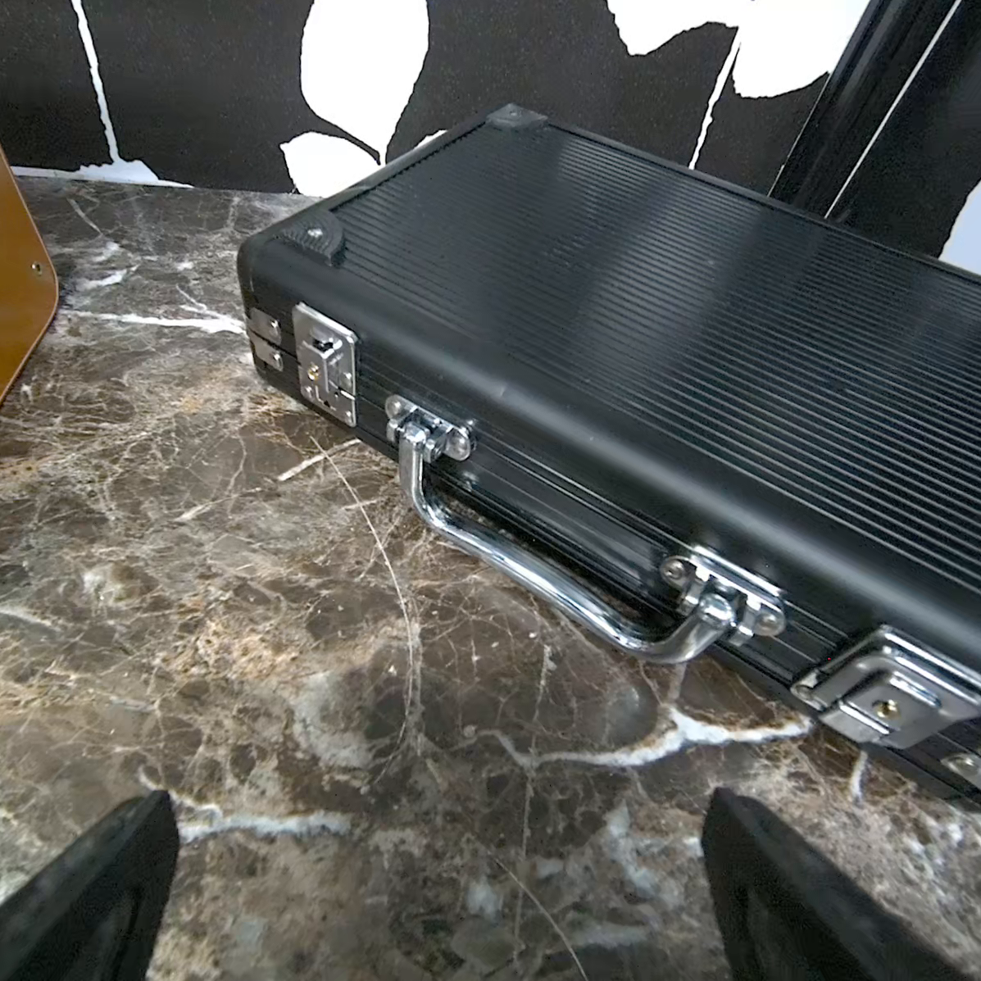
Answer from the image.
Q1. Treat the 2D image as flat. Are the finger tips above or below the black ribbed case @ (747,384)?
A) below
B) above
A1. A

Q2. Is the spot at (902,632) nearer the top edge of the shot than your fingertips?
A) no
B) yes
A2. B

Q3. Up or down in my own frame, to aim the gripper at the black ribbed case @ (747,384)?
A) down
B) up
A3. B

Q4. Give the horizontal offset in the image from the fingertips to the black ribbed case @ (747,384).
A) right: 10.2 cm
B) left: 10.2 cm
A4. A

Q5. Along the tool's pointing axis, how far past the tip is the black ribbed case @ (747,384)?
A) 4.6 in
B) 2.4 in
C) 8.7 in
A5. A

